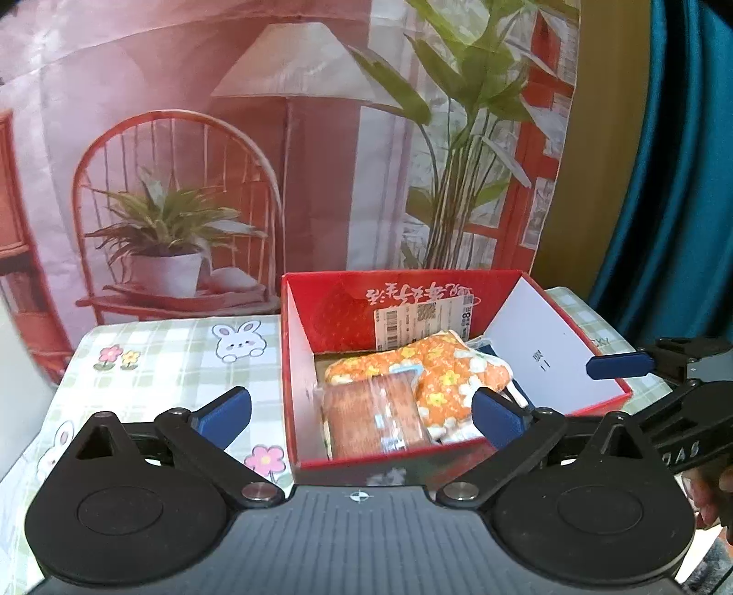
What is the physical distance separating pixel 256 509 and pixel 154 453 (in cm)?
5.2

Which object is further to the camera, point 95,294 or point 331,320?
point 95,294

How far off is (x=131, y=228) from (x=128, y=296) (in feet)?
0.471

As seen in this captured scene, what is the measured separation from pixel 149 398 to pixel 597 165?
87.3 centimetres

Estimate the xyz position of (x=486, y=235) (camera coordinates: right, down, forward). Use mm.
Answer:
(229, -129, 581)

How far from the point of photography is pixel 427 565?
1.59 inches

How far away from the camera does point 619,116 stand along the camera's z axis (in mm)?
481

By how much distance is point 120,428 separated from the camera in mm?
75

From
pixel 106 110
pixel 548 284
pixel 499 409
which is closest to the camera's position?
pixel 499 409

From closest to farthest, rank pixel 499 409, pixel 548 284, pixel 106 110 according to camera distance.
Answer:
pixel 499 409 → pixel 106 110 → pixel 548 284

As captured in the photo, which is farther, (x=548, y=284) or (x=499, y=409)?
(x=548, y=284)

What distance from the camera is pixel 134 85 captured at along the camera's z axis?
342 mm

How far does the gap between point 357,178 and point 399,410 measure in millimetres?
364

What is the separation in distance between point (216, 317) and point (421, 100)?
45.2 centimetres

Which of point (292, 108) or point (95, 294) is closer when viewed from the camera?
point (292, 108)

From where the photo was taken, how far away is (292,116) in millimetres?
429

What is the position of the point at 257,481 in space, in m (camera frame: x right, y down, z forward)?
(-0.021, 0.036, 0.063)

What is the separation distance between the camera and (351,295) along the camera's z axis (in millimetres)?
371

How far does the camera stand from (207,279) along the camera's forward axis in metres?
0.553

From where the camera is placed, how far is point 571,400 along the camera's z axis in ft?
0.929

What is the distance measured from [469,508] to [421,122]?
0.520 metres

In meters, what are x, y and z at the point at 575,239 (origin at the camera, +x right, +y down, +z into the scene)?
(0.479, -0.149, 0.640)

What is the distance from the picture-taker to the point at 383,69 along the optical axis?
404 millimetres
